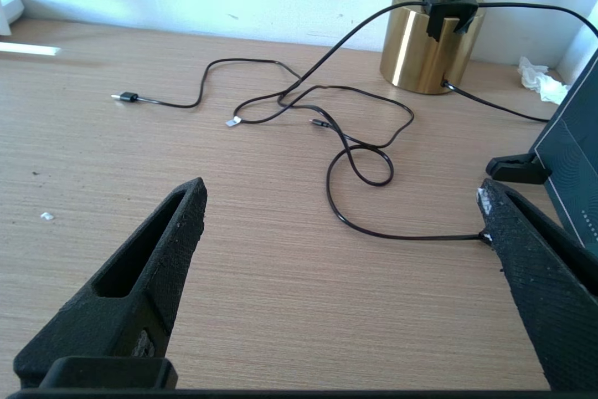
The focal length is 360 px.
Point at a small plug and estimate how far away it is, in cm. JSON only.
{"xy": [127, 96], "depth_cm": 44.9}
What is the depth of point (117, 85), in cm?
47.5
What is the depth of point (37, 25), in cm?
56.6
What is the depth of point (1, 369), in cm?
24.6
